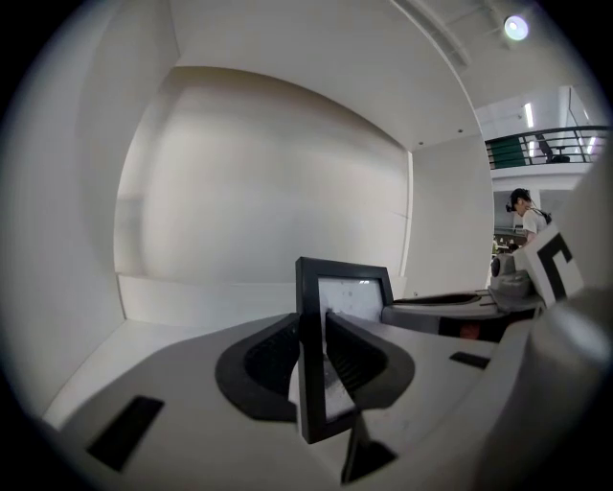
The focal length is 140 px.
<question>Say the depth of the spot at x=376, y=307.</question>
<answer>~139 mm</answer>
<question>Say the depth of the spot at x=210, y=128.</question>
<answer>~217 mm</answer>
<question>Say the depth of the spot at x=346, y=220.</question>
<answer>~342 mm</answer>
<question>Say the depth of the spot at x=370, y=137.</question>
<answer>~350 mm</answer>
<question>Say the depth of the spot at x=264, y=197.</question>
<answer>~274 mm</answer>
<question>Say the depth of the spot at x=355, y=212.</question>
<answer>~351 mm</answer>
